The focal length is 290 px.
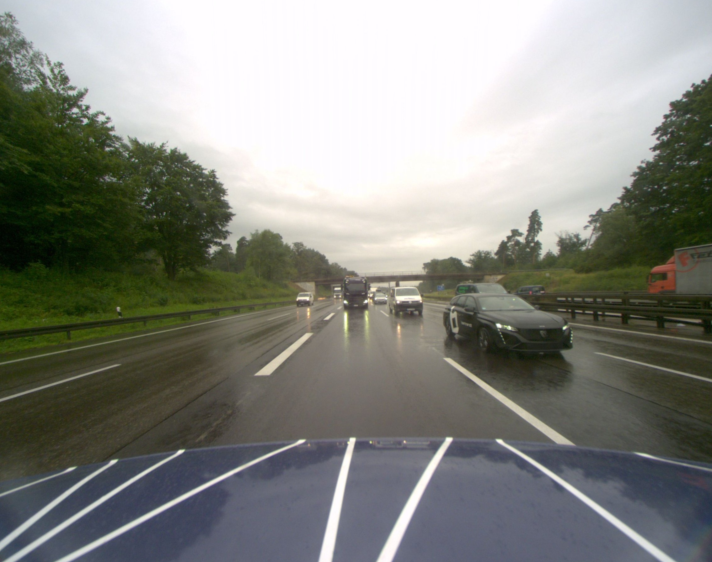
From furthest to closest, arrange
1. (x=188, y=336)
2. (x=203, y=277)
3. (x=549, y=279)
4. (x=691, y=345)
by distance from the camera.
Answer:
(x=549, y=279), (x=203, y=277), (x=188, y=336), (x=691, y=345)

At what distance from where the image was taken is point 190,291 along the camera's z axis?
92.2 feet

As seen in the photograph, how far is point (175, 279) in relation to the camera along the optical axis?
3229 cm

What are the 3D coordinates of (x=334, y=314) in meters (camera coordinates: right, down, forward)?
(-1.73, 2.69, 22.68)

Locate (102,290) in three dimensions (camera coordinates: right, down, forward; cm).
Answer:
(-1788, 70, 1995)

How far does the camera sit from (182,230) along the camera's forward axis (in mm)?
30716

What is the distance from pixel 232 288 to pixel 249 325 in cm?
2470

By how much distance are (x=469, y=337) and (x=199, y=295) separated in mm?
25278

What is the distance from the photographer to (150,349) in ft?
31.0

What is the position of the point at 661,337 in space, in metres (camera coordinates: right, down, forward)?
(9.57, 1.78, 8.97)

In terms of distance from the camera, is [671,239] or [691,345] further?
[671,239]

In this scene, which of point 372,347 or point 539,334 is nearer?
point 539,334

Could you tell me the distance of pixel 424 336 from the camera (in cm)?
1017

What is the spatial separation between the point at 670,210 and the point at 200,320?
190 feet

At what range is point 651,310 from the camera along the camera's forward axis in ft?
39.0

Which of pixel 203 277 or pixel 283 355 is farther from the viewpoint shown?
pixel 203 277

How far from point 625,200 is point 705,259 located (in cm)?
3662

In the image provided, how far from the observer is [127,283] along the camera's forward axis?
22124 mm

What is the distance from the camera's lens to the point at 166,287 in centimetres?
2571

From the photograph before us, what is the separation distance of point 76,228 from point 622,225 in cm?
7677

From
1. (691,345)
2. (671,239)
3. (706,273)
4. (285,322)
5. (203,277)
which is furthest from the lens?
(671,239)

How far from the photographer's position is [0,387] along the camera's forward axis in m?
5.65

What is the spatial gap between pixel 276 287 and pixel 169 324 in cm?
4008
